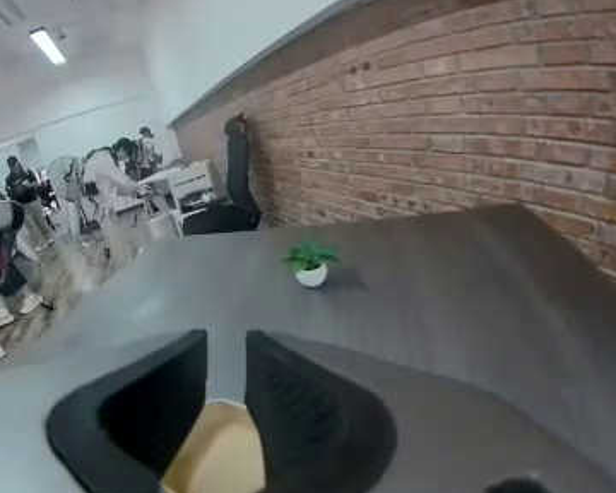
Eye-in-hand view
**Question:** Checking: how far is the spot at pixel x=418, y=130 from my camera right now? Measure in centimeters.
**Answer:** approx. 85.7 cm

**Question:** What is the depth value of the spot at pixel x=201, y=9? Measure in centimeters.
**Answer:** approx. 124.1 cm

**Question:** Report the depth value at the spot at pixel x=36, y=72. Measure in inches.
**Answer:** approx. 76.1 in

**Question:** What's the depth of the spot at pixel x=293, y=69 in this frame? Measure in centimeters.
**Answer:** approx. 114.4 cm

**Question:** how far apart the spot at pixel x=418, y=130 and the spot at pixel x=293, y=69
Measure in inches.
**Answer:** approx. 28.6 in

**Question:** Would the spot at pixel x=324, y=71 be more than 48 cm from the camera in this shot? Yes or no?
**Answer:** yes

